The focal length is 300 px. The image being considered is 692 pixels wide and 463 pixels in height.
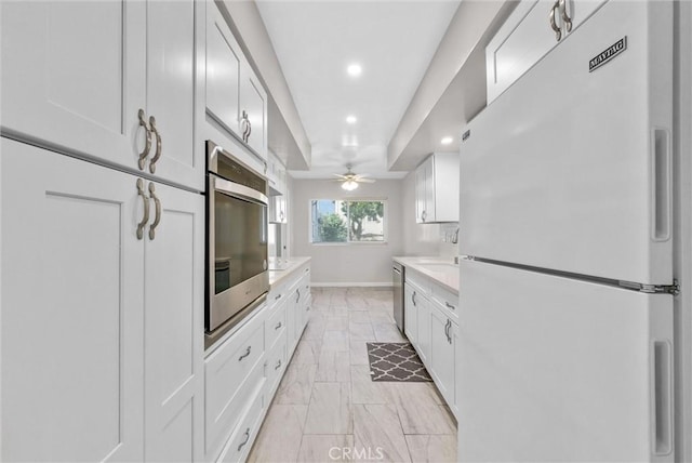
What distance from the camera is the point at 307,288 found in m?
4.03

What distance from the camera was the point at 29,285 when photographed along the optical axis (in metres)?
0.48

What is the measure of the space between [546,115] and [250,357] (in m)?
1.62

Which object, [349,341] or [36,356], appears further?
[349,341]

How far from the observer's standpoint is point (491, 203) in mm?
1022

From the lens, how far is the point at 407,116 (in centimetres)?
334

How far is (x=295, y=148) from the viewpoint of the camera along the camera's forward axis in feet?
12.2

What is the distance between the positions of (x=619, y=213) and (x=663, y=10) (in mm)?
355

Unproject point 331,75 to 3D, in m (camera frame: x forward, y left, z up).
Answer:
(2.58, 0.13, 1.35)

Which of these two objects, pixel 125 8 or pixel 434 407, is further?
pixel 434 407

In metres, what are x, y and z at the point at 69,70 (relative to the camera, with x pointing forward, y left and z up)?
(0.55, 0.50, 0.29)

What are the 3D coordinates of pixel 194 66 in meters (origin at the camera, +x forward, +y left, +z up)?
(1.03, 0.52, 0.57)

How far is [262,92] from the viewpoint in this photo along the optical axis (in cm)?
189

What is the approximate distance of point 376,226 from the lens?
288 inches

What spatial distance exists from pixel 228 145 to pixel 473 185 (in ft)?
3.52

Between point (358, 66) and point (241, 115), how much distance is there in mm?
1351

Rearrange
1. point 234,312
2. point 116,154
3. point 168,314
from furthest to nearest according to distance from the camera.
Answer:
point 234,312 > point 168,314 > point 116,154

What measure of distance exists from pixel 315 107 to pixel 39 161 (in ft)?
9.95

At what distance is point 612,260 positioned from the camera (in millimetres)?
582

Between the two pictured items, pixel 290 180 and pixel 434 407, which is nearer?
pixel 434 407

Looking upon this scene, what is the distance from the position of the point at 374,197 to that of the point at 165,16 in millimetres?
6466

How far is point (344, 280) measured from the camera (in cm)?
719

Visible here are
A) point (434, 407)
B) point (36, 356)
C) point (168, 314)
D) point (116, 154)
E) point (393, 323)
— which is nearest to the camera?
point (36, 356)
